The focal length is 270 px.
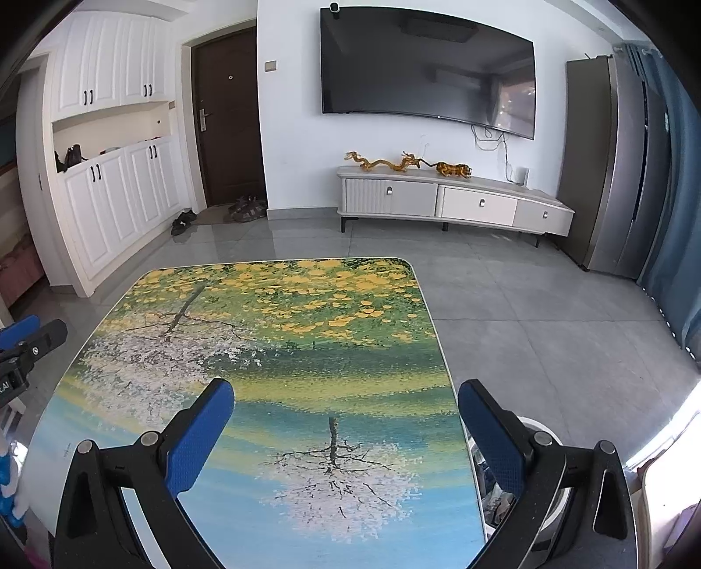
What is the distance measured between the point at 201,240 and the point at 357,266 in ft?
5.925

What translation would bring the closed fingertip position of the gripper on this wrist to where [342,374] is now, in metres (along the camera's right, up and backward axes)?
(-0.005, -0.039, -0.161)

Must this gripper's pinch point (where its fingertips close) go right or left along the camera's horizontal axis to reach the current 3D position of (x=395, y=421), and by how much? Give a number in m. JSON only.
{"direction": "right", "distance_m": 0.046}

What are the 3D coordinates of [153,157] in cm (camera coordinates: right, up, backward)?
(-175.6, 134.3, -170.0)

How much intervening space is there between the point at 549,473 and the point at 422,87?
198.8 cm

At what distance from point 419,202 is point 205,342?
158.5 cm

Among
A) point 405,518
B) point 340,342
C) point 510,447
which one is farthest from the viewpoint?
point 340,342

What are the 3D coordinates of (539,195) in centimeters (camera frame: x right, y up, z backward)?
(144.0, 81.4, -150.7)

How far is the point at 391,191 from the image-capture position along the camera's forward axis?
5.117 ft

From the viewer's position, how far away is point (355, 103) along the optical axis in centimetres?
141.1

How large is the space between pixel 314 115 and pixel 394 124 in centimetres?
55.5

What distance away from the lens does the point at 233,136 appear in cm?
209.8

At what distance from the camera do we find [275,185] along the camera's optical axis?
1879 mm

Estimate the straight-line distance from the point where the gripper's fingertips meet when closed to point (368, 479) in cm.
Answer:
13.1

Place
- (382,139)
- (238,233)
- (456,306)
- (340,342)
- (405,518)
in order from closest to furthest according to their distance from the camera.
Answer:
(405,518)
(340,342)
(456,306)
(382,139)
(238,233)

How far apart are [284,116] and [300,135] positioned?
0.197 meters

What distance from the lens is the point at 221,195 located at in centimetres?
249.0

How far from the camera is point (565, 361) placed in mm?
826

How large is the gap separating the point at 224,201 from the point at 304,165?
4.149ft

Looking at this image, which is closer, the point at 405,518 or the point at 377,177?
the point at 405,518

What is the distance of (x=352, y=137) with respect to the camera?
63.19 inches

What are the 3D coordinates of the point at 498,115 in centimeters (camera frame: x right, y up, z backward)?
(107.7, 134.2, -132.2)

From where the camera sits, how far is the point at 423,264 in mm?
1429

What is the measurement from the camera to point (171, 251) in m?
1.746

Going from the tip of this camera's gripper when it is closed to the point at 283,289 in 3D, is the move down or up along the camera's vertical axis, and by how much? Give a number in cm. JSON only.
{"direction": "up", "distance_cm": 6.1}

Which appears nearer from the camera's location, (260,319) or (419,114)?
(260,319)

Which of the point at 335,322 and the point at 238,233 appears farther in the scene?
the point at 238,233
